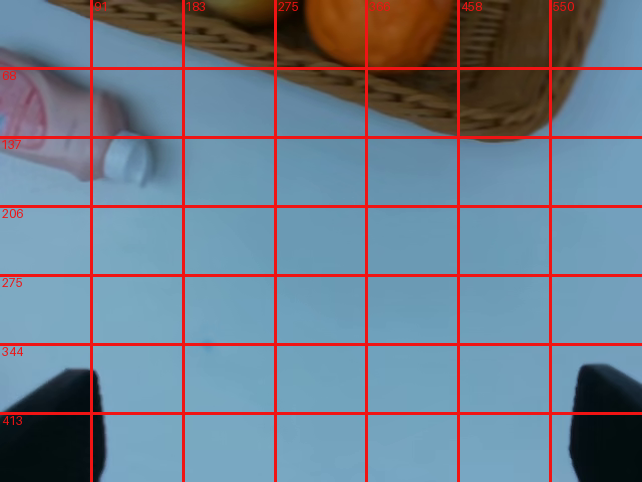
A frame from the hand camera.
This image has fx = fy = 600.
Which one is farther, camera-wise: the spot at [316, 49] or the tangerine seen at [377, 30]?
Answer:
The spot at [316, 49]
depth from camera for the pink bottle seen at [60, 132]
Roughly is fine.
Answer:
329 mm
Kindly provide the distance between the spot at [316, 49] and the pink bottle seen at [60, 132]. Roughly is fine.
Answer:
146 mm
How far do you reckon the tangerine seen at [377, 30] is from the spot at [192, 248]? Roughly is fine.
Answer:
166 mm
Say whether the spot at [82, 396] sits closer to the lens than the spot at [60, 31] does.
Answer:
Yes
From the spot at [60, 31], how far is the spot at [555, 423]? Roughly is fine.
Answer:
373 mm
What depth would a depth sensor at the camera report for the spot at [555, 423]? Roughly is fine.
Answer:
362 mm
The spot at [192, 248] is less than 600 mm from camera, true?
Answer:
Yes
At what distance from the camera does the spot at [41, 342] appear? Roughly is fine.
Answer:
361 mm
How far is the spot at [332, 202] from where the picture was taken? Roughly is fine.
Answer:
363 mm
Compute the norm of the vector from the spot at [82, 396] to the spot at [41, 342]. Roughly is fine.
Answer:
282 mm
